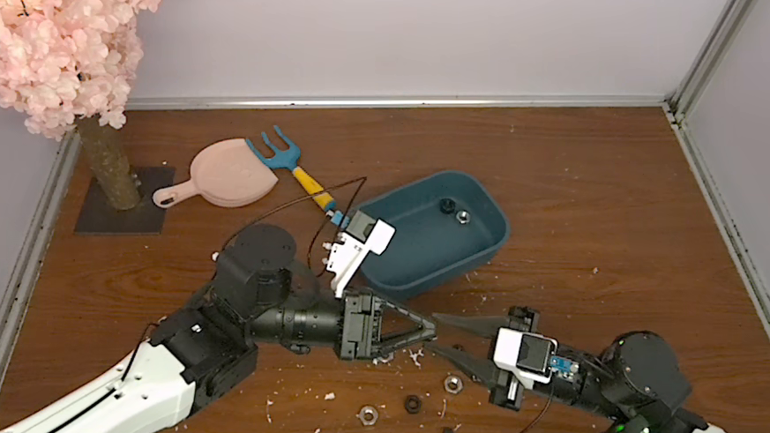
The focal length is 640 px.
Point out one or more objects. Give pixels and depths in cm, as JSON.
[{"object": "blue yellow toy rake", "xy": [280, 153], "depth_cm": 114.8}, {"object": "dark square tree base", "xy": [147, 216], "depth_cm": 107.3}, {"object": "pink plastic dustpan", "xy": [225, 173], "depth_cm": 113.5}]
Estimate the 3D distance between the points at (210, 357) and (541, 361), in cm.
28.9
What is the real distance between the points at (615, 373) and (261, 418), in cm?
48.3
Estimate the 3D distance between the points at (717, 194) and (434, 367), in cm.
64.7
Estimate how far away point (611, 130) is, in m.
1.194
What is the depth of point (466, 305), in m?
0.968
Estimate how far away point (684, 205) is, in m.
1.097
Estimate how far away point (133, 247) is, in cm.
104.9
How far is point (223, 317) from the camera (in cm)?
60.3
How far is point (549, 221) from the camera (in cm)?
104.6
